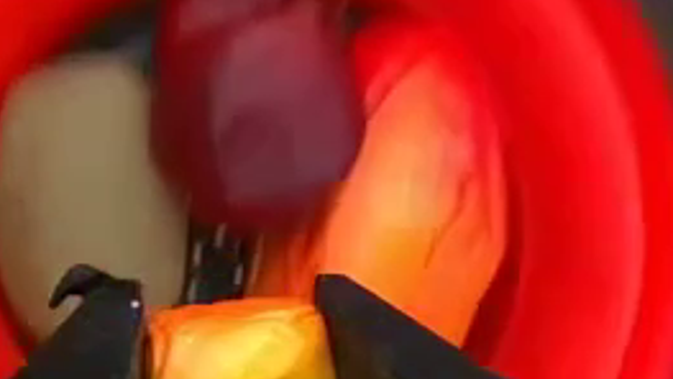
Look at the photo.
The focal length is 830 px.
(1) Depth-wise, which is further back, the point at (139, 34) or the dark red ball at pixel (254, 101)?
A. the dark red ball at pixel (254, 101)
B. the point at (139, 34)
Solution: B
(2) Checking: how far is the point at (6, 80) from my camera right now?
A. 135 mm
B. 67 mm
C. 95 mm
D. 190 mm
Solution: D
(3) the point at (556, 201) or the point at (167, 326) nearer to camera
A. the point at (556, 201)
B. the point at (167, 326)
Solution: B
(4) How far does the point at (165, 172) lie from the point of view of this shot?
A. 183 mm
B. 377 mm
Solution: A
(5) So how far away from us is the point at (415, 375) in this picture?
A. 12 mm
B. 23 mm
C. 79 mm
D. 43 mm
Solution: C
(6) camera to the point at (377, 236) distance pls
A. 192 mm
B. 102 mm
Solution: A
